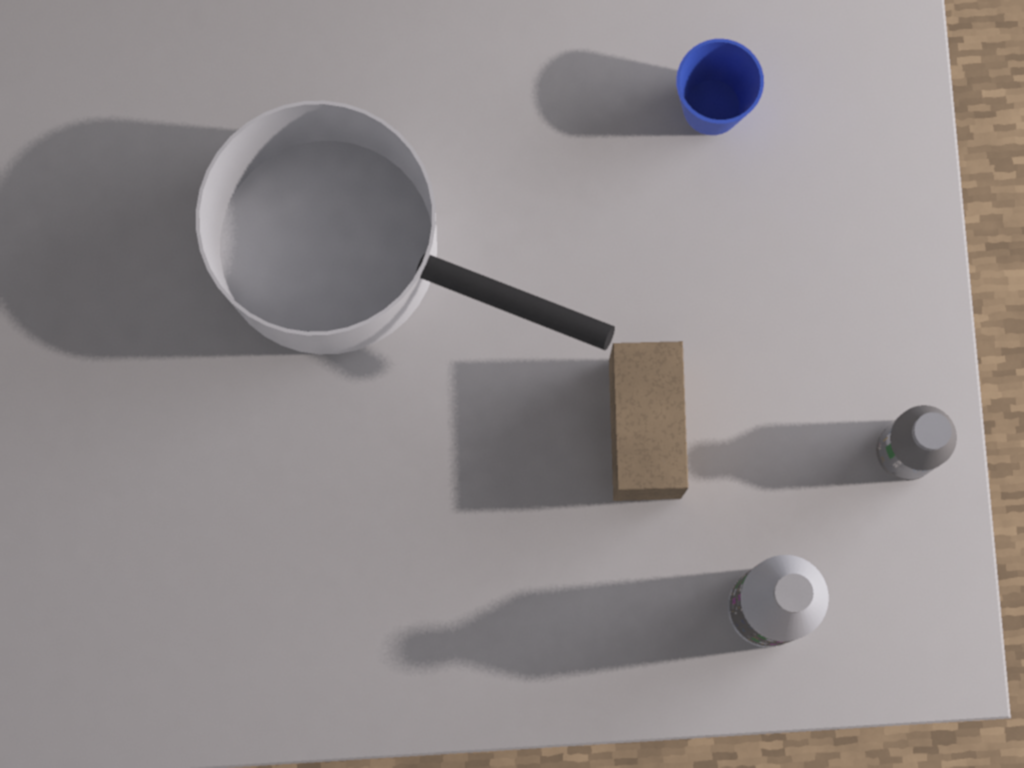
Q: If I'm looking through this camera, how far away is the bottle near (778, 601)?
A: 1.83 m
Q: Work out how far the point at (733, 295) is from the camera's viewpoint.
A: 2.07 m
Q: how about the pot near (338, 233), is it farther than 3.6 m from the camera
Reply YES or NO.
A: NO
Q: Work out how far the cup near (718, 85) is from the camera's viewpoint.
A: 2.10 m
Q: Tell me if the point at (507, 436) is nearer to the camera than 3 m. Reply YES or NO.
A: YES
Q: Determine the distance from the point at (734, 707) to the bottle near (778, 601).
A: 0.22 m
